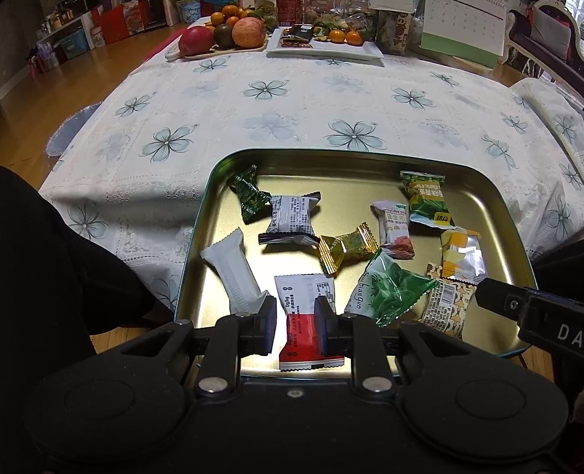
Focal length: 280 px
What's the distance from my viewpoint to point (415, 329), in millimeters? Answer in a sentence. I'd estimate 88 millimetres.
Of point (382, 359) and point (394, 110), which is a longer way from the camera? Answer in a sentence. It would be point (394, 110).
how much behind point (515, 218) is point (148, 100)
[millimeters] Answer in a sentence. It's 141 millimetres deeper.
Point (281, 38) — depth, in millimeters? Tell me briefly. Estimated at 532 millimetres.
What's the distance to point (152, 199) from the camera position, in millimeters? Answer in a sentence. I'd say 302 millimetres.
